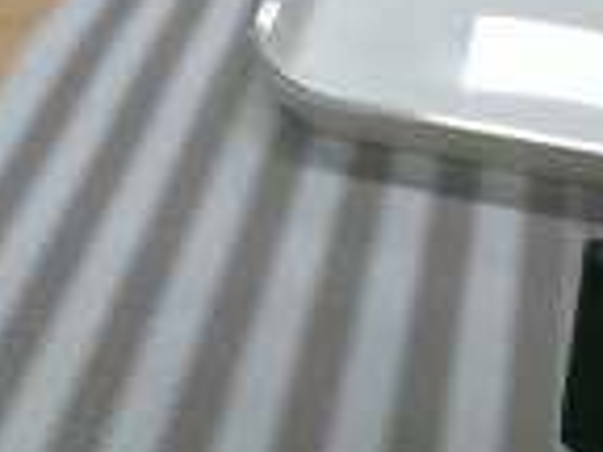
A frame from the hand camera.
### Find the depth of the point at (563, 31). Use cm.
Roughly 28.5 centimetres.

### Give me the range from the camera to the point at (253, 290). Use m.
I'd estimate 0.218 metres.

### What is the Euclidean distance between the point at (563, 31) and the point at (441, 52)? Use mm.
Around 38 millimetres.

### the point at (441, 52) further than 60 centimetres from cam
No.

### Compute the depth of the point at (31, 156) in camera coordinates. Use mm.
Roughly 246 millimetres.

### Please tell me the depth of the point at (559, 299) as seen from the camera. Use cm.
Close to 21.9 centimetres.

